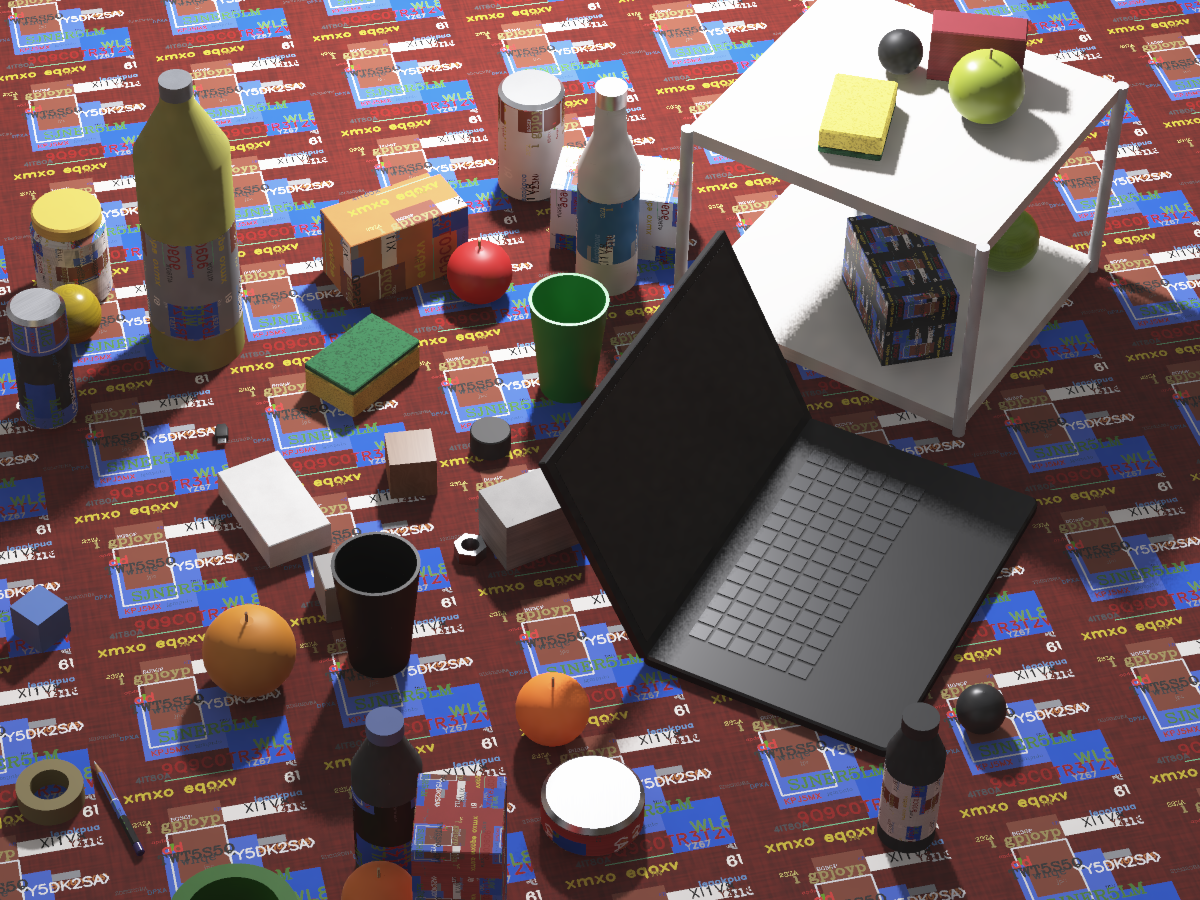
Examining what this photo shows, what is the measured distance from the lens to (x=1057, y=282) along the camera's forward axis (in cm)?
309.1

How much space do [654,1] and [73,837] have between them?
4.172 ft

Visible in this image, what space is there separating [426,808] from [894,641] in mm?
564

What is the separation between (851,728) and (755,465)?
0.306m

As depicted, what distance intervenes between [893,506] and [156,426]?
684mm

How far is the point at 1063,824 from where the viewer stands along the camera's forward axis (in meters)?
2.615

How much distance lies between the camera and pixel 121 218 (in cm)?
315.7

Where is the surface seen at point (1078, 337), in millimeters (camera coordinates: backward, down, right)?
(-3056, -108, 461)

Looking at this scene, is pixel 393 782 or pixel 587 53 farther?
pixel 587 53

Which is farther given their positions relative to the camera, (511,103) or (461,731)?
(511,103)

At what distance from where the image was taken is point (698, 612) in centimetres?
276.5

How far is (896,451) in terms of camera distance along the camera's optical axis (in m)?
2.917

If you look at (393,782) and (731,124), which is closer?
(393,782)

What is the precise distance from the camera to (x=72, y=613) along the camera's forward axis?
2.765 metres

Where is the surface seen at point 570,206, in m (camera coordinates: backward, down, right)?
(-3.096, -0.238, -0.029)

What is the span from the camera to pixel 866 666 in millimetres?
2722

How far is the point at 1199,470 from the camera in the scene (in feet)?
9.595
